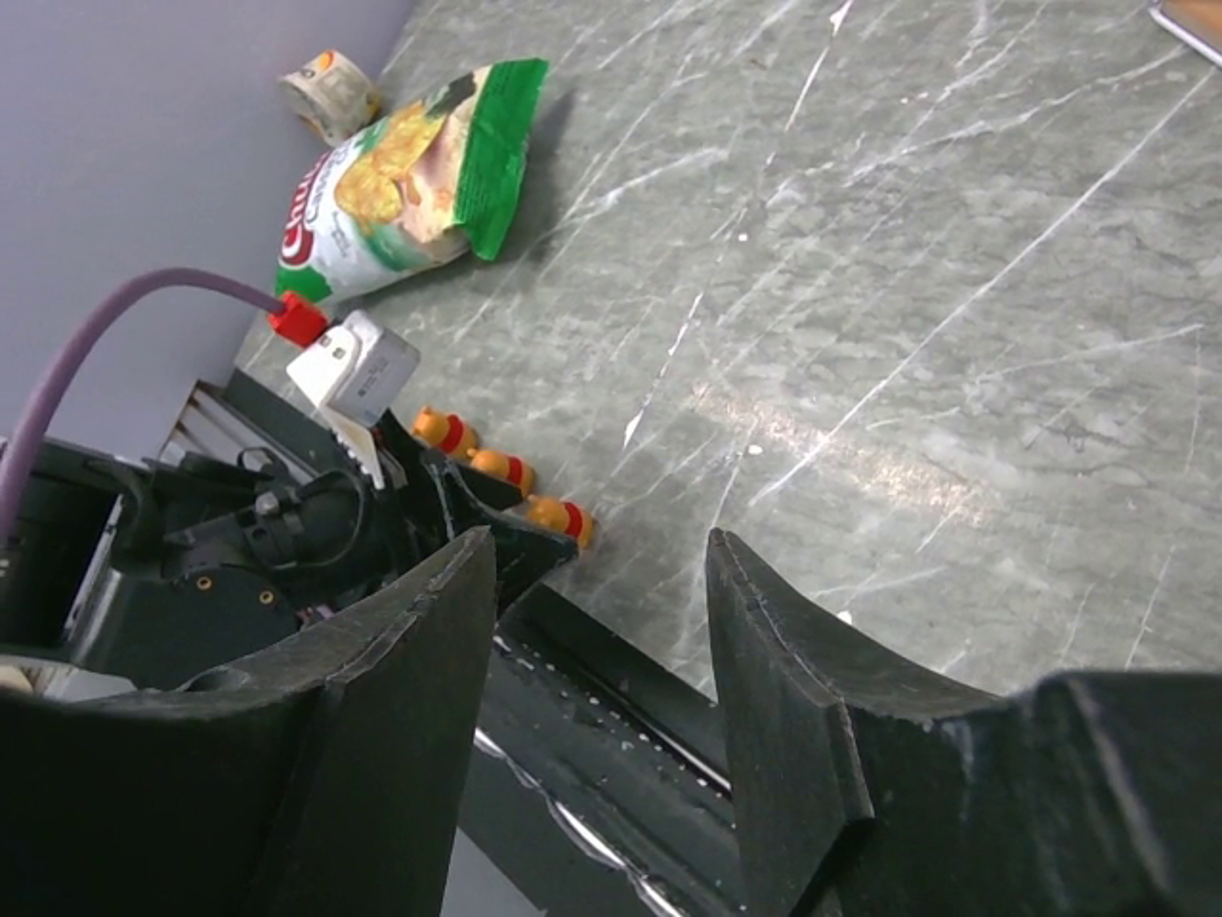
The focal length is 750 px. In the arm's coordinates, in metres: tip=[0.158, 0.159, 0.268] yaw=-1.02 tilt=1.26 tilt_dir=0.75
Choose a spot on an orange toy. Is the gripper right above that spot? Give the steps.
Orange toy: at (566, 516)
Going straight down, the gripper lands at: (916, 642)
Offset right in the picture ~ -0.186 m
Offset up in the picture ~ 0.080 m
Picture right, in the arm's axes = (cos(yaw), sin(yaw)) = (cos(-1.02), sin(-1.02)) = (0.523, -0.852)
Picture up, in the arm's axes = (-sin(yaw), cos(yaw)) = (0.852, 0.523)
Move = offset right * picture right + offset up * picture up = -0.186 * (0.523, -0.852) + 0.080 * (0.852, 0.523) = (-0.029, 0.200) m
Target = tip + move = (0.158, 0.159) + (-0.029, 0.200) = (0.129, 0.359) m
Distance to move = sqrt((-0.029)**2 + 0.200**2) = 0.202 m
Lined up (within 0.02 m)? 0.202 >= 0.02, so no
